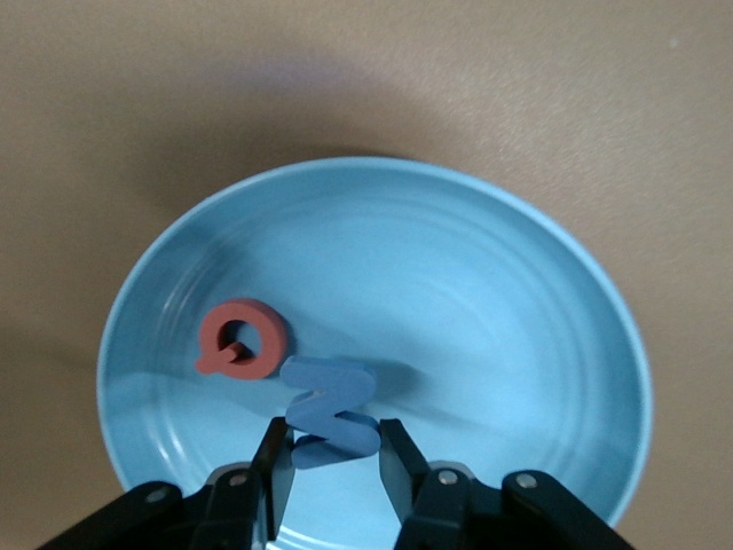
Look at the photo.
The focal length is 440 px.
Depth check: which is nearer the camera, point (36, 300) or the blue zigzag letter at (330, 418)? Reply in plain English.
From the camera's viewpoint, the closer of point (36, 300) and the blue zigzag letter at (330, 418) is the blue zigzag letter at (330, 418).
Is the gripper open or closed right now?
The gripper is partly open, with its fingers on either side of the blue letter.
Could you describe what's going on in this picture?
A light blue plate sits on a tan surface, with a red letter Q and a blue zigzag-shaped letter over it. Two black gripper fingers reach in from the bottom of the view, on either side of the blue letter.
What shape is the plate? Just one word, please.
Round
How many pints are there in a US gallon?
There are 8 pints in a US gallon.
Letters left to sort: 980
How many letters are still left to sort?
There are 980 letters left to sort.
